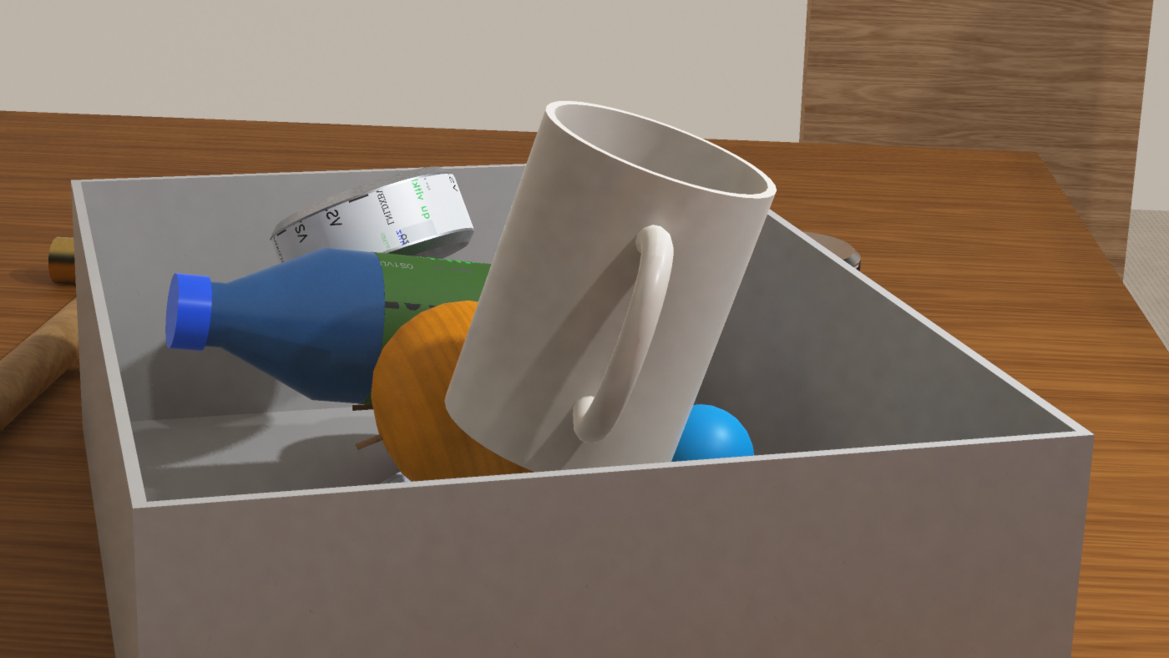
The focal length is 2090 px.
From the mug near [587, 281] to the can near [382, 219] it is 221 millimetres.
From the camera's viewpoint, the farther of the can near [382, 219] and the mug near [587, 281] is the can.
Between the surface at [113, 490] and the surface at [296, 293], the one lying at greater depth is the surface at [296, 293].
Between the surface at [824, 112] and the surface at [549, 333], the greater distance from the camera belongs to the surface at [824, 112].
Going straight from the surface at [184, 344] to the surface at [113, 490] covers 136 millimetres.
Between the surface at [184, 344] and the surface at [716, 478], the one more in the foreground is the surface at [716, 478].
